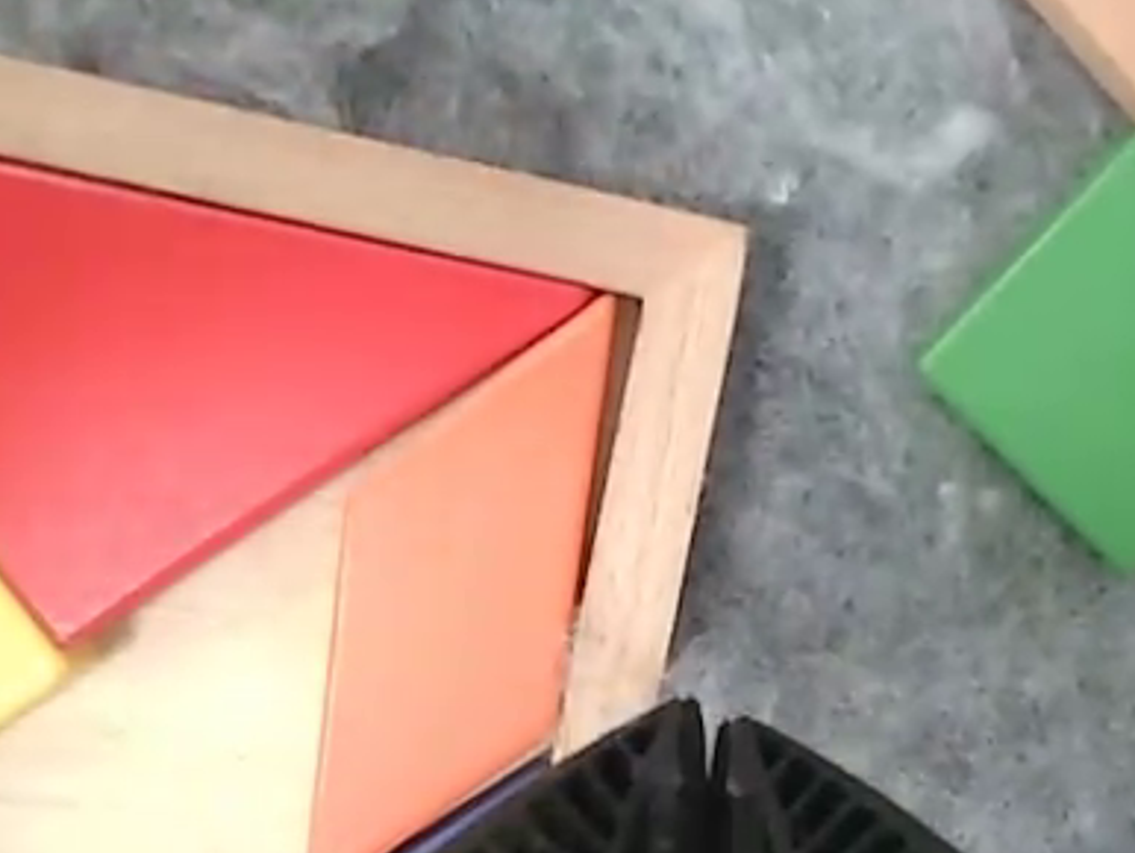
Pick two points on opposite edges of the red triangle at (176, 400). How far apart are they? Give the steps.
Real size: about 4.3 cm
Edge pixels: (132, 607), (218, 210)
Size in pixels = sqrt((218 - 132)^2 + (607 - 210)^2) = 406 px
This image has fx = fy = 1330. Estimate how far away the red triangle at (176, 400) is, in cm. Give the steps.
Distance = focal length * real size / size in pixels = 1330 * 4.3 / 406 = 14.1 cm
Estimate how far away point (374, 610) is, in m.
0.146
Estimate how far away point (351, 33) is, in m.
0.147
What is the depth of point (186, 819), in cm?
15.6
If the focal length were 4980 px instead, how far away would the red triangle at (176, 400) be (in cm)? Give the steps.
Distance = focal length * real size / size in pixels = 4980 * 4.3 / 406 = 52.7 cm
